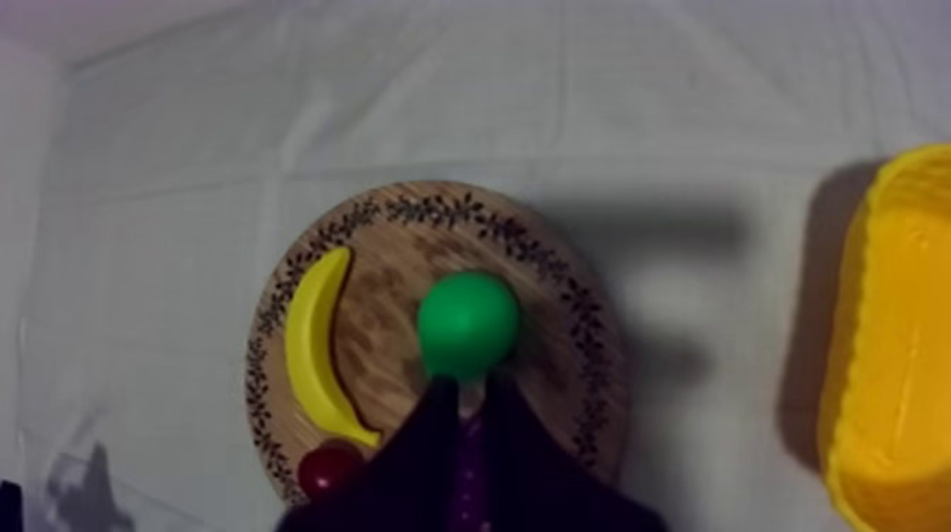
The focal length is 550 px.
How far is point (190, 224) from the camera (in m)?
0.48
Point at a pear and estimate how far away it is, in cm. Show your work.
Location: (467, 324)
Opposite edges: (468, 272), (468, 381)
Span in the image = 381 - 272 = 109 px
True span: about 6.8 cm
Depth = focal length * true span / span in the image = 550 * 6.8 / 109 = 34.3 cm
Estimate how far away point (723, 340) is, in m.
0.34
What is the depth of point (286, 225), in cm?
44.6
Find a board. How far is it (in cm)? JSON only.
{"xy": [425, 210], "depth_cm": 39.8}
